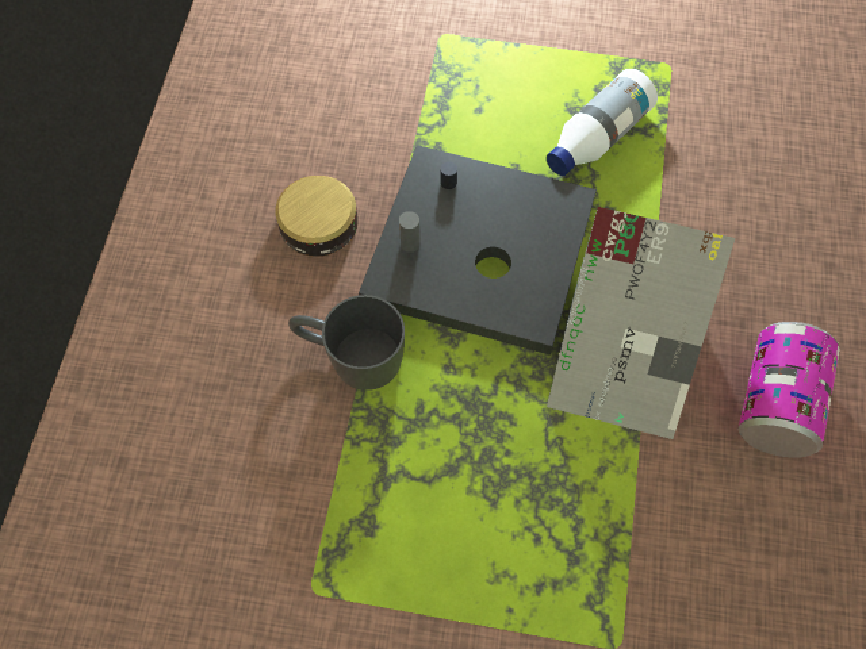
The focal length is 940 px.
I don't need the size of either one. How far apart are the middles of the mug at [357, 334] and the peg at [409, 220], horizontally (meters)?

0.13

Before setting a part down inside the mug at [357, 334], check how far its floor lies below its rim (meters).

0.06

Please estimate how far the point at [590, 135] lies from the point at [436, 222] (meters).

0.19

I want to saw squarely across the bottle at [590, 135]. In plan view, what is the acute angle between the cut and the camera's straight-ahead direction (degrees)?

47

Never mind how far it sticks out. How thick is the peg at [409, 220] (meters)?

0.02

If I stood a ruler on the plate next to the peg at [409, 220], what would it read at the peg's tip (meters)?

0.05

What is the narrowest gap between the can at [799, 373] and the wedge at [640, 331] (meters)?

0.05

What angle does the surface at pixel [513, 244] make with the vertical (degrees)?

90

